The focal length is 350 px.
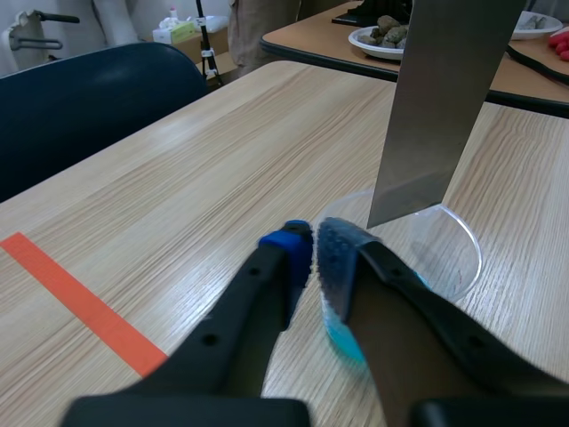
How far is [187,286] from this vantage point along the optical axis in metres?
0.289

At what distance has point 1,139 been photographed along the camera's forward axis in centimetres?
43.0

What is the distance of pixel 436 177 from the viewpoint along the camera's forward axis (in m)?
0.159

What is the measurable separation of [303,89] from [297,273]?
0.509m

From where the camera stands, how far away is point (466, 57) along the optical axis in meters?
0.116

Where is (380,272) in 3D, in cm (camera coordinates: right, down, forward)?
(2.3, 1.3, 8.5)

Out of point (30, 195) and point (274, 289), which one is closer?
point (274, 289)

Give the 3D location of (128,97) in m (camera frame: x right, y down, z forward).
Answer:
(-0.240, -0.186, 0.524)

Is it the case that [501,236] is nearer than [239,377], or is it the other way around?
[239,377]

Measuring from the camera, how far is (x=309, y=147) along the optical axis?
43.4cm

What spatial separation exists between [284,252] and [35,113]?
51.2 cm

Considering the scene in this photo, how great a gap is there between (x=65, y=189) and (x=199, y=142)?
0.164m

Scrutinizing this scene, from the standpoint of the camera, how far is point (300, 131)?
0.464 metres

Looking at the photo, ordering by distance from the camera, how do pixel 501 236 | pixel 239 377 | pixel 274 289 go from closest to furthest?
1. pixel 239 377
2. pixel 274 289
3. pixel 501 236

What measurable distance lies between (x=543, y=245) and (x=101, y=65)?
593mm

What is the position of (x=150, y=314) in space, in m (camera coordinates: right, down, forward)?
(-0.106, 0.073, 0.270)

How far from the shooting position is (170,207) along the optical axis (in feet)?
1.185

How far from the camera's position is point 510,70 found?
1.884 ft

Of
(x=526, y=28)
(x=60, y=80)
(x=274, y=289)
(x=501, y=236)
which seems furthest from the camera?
(x=526, y=28)

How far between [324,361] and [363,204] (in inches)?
4.35

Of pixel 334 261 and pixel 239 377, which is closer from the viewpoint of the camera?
pixel 239 377

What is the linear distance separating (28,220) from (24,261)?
0.061 meters

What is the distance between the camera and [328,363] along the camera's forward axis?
0.776 feet
